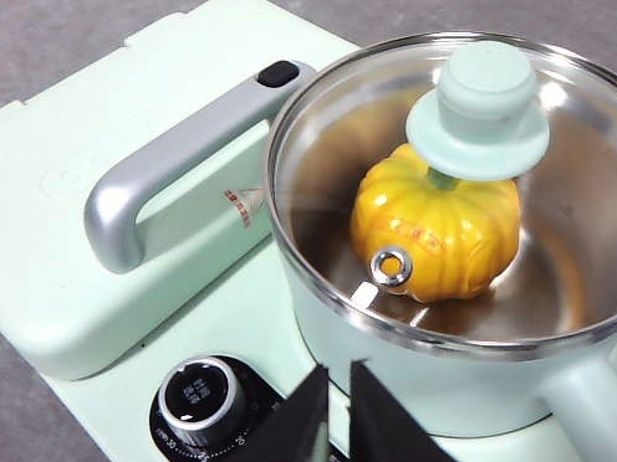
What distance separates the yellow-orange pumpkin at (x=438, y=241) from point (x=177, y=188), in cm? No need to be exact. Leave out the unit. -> 13
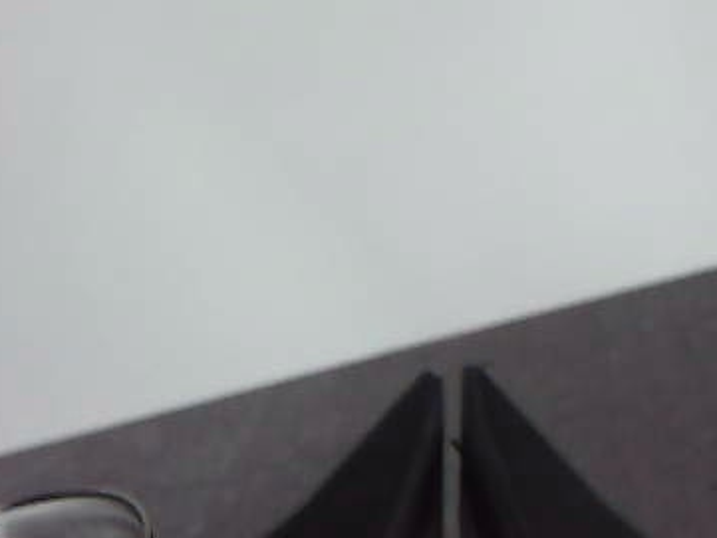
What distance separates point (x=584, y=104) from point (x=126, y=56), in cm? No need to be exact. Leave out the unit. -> 38
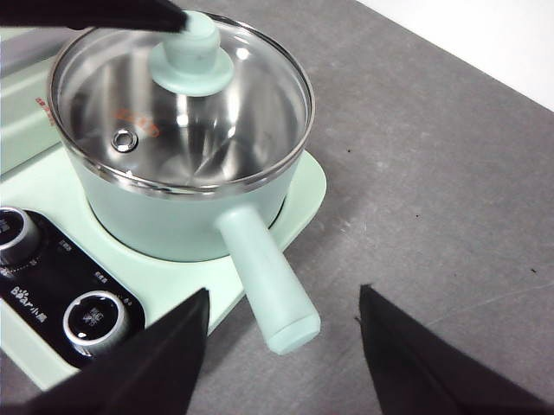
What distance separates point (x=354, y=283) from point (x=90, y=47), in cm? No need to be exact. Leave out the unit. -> 27
